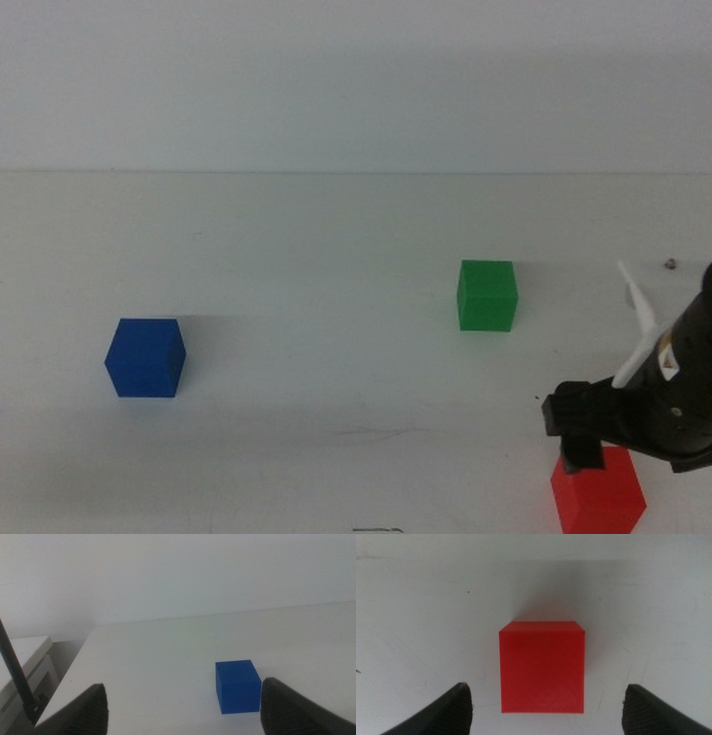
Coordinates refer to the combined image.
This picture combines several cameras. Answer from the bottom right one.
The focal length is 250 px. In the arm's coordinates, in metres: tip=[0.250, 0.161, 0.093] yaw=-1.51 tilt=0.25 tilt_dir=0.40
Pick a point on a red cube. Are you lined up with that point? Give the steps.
Red cube: at (542, 667)
Where the gripper would land: (550, 681)
Error right in the picture ≈ -0.005 m
Error up in the picture ≈ 0.008 m
Picture right, in the arm's axes = (cos(yaw), sin(yaw)) = (cos(-1.51), sin(-1.51)) = (0.061, -0.998)
Picture up, in the arm's axes = (-sin(yaw), cos(yaw)) = (0.998, 0.061)
Move = error right * picture right + error up * picture up = -0.005 * (0.061, -0.998) + 0.008 * (0.998, 0.061) = (0.008, 0.005) m
New position = tip + move = (0.250, 0.161) + (0.008, 0.005) = (0.258, 0.166) m
Length of the move = sqrt(0.008^2 + 0.005^2) = 0.009 m
Lined up (within 0.02 m)? 0.009 < 0.02, so yes
